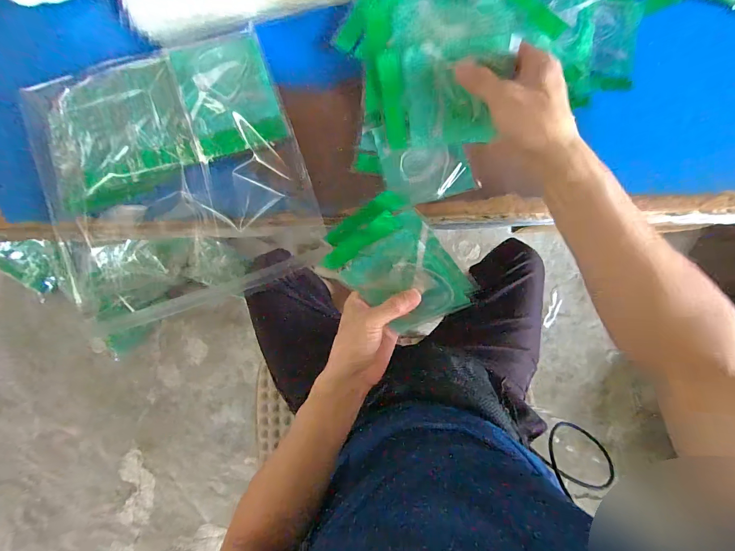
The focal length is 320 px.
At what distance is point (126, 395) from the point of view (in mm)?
1203

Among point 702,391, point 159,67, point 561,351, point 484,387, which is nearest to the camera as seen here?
point 702,391

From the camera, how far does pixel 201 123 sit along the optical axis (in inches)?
14.89

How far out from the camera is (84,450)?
47.69 inches

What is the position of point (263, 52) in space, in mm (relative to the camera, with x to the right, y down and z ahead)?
(-126, -272, 394)

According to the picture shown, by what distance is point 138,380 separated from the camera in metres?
1.189

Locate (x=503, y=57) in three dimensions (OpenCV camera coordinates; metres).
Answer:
(0.128, -0.205, 0.303)

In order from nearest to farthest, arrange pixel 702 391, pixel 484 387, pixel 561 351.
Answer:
1. pixel 702 391
2. pixel 484 387
3. pixel 561 351

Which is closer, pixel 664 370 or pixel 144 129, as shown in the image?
pixel 664 370

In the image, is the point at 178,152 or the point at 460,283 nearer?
the point at 460,283

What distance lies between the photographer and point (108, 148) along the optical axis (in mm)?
379

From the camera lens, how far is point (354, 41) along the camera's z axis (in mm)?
401

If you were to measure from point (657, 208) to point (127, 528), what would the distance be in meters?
1.656

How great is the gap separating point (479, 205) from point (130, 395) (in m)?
1.407

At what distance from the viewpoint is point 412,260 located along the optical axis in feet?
1.054

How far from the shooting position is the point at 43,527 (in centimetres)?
118.6

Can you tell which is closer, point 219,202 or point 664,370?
point 664,370

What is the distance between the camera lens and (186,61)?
373 mm

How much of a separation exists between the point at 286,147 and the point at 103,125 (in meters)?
0.209

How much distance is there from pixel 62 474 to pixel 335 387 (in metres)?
1.541

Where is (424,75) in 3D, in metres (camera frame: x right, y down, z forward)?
(0.060, -0.209, 0.338)

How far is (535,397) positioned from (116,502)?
4.905 ft

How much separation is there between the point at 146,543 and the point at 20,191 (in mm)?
1268
